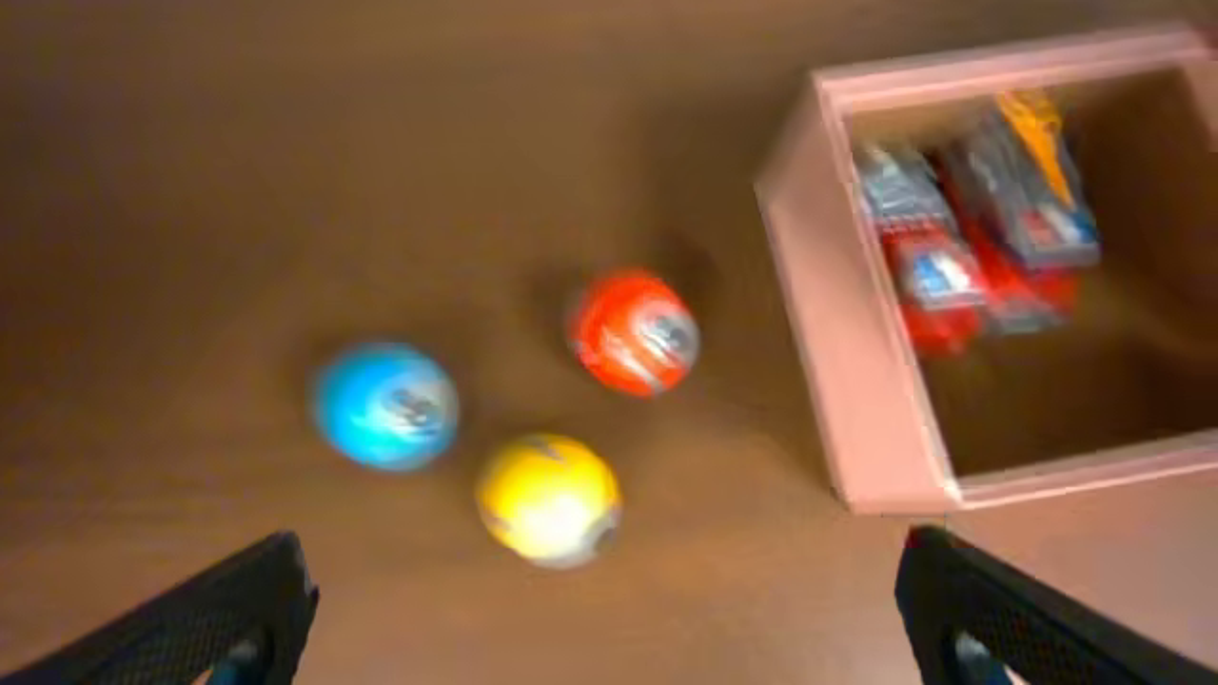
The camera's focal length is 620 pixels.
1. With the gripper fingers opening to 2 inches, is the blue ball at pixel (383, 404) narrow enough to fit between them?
no
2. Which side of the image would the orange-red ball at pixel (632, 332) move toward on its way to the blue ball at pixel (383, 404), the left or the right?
left
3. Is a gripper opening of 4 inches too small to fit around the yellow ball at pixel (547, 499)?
no
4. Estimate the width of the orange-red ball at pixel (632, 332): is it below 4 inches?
yes
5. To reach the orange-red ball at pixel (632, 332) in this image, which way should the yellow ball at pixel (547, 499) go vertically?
up
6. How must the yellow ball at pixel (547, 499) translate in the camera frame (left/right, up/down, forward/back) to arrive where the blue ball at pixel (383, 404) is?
left 3.0 inches, up 1.6 inches, forward 0.4 inches
